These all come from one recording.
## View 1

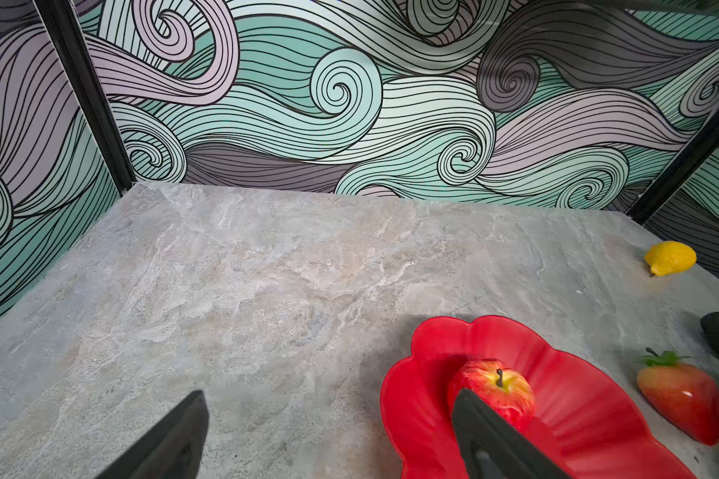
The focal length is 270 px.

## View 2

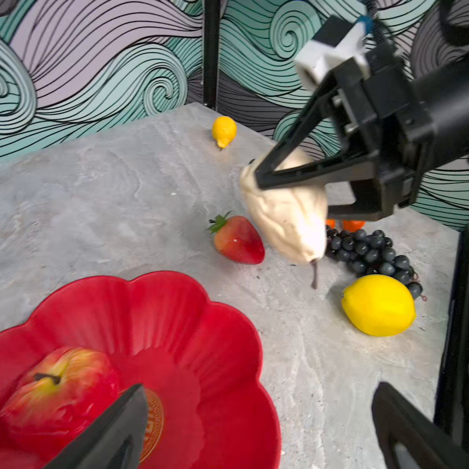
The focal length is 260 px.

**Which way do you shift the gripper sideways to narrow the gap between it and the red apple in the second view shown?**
Left.

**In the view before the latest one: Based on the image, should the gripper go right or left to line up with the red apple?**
Right.

